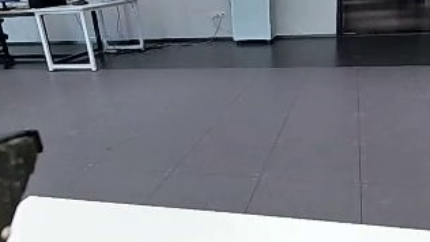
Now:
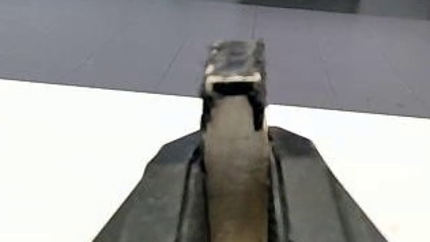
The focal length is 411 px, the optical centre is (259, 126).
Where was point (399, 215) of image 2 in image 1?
out of view
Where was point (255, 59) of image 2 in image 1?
moved
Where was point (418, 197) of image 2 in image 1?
out of view
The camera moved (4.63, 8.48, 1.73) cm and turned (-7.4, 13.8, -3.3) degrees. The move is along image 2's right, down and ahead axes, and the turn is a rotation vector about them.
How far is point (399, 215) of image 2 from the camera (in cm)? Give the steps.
Same point in image 1: out of view, so can't triangulate
Depth by eye ≈ 30.7 cm
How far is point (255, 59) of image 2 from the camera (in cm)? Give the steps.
Same point in image 1: it moved, so can't triangulate
Depth by eye ≈ 7.9 cm
